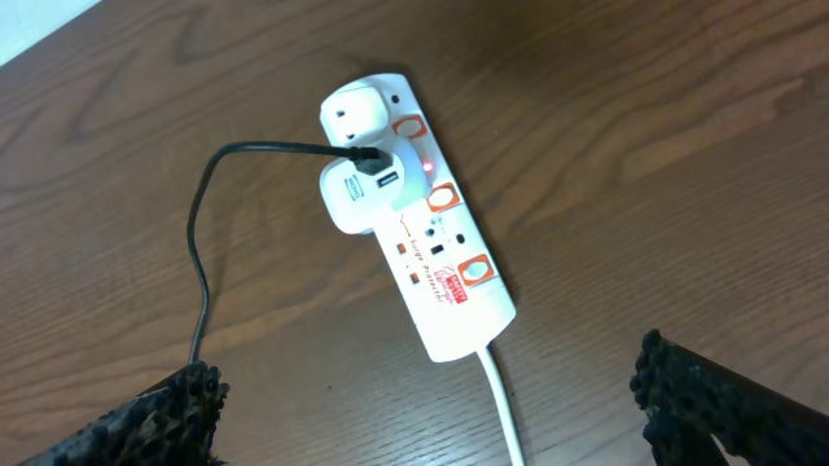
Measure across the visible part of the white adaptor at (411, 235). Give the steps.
Physical size ≈ 20.5 cm
Edge pixels: (340, 88), (468, 354)
Size in the image = √((468 − 340)² + (354 − 88)²) = 295 px
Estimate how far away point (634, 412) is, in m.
0.27
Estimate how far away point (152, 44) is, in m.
0.38
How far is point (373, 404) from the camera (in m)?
0.31
